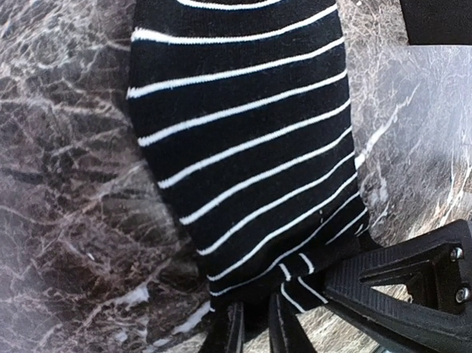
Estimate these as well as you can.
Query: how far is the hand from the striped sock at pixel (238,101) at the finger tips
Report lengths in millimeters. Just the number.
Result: 71
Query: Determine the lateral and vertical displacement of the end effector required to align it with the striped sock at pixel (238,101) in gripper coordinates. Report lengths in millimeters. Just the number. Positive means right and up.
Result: [-5, 69]
